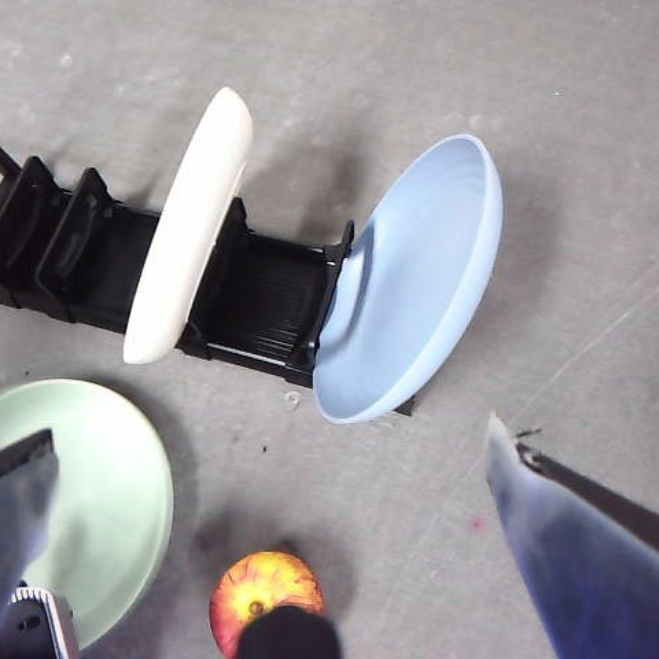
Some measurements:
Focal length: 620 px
How far should the end effector advance along its axis to be level with the blue plate at (412, 275)? Tell me briefly.
Roughly 0.298 m ahead of the tips.

Forward distance along the gripper's axis, fingertips to the rack at (77, 247)? Answer in a sentence.
The rack at (77, 247) is 0.405 m ahead.

Distance and direction, both horizontal and vertical, from the gripper's aim to the cream-white plate at (192, 227)? Answer in a sentence.
I'd say 0.047 m left and 0.001 m up.

Which direction along each gripper axis, and how far, to get the fingertips on the apple at (261, 592)? Answer in a sentence.
I'd say 0.010 m left, 0.209 m down and 0.173 m forward.

What's the remaining forward stroke to the cream-white plate at (192, 227)? Tell me briefly.
0.222 m forward.

right of the claw: the rack at (77, 247)?
no

